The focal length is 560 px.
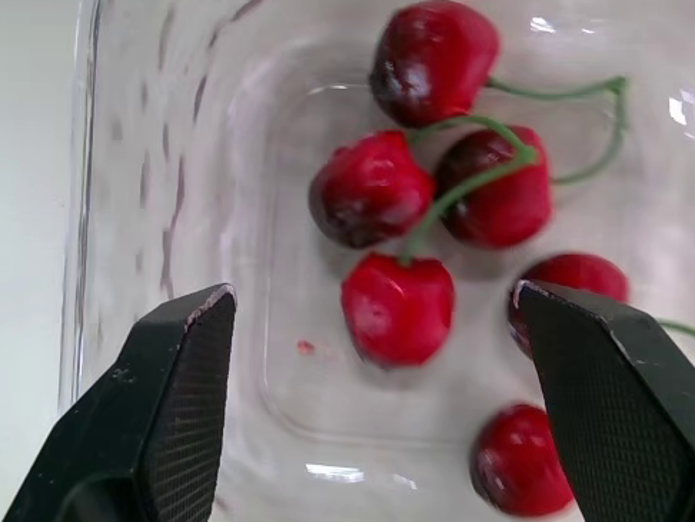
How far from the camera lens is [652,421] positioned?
0.063 meters

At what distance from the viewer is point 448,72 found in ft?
0.428

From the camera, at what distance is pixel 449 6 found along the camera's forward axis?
133mm

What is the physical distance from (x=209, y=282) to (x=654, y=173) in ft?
0.414

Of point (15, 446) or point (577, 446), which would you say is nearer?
point (577, 446)

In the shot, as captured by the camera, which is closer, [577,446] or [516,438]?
[577,446]

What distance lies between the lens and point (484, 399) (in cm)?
16.0

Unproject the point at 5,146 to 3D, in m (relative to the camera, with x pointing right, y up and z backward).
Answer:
(-0.099, 0.033, -0.158)

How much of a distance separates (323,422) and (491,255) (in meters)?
0.067

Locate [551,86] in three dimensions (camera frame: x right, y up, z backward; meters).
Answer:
(0.055, 0.047, -0.153)

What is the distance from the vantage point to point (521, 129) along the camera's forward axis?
139mm

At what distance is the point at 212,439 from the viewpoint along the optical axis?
0.083 meters

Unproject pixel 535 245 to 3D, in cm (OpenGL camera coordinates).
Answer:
(5.2, 0.4, -15.7)

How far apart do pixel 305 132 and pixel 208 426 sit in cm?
9.7

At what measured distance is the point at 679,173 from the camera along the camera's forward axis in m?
0.154

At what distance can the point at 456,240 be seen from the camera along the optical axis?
15.2cm

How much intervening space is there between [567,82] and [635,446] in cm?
11.5

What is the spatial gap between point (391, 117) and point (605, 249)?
7.0cm

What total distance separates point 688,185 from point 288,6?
0.393ft

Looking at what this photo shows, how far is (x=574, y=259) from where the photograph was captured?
0.144m

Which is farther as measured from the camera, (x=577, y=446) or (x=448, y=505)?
(x=448, y=505)
